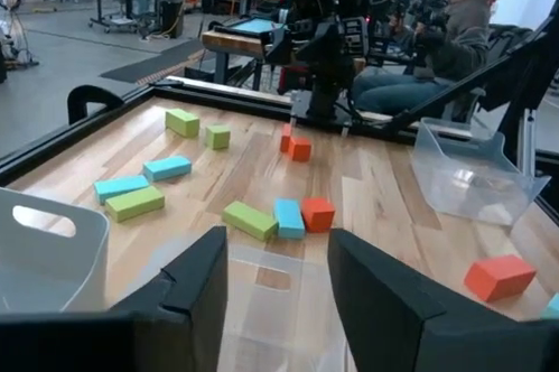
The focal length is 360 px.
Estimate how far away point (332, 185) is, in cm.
54.7
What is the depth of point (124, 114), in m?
0.682
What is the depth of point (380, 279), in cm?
7.3
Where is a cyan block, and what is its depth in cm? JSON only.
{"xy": [287, 213], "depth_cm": 43.9}
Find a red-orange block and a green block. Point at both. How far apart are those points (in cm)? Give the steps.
Red-orange block: at (497, 279), depth ≈ 35.8 cm
Green block: at (244, 217), depth ≈ 41.8 cm
Difference across the image ≈ 26.0 cm
Depth difference = 41.8 - 35.8 = 6.0 cm
Straight-line distance = sqrt(difference across the image^2 + depth difference^2) = sqrt(26.0^2 + 6.0^2) = 26.7 cm
